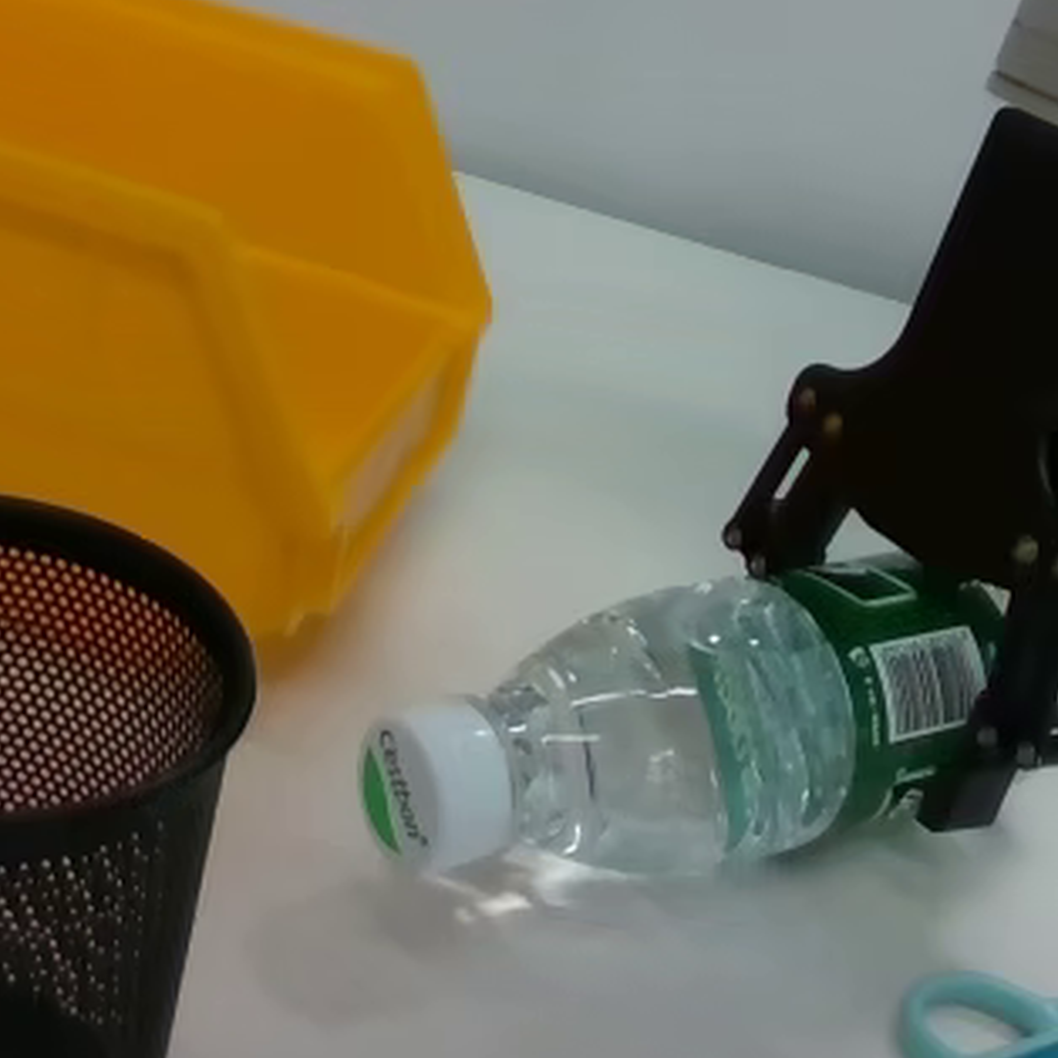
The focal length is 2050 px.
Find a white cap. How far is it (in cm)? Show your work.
Position in the image: (432, 759)
Endpoints: (416, 709), (454, 862)
Size in the image = √((454 − 416)² + (862 − 709)²) = 158 px
Actual size ≈ 2.9 cm
Depth = focal length × actual size ÷ size in the image = 2050 × 2.9 ÷ 158 = 37.6 cm
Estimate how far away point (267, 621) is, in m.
0.444
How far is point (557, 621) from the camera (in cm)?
52.1
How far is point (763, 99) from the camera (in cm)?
80.1
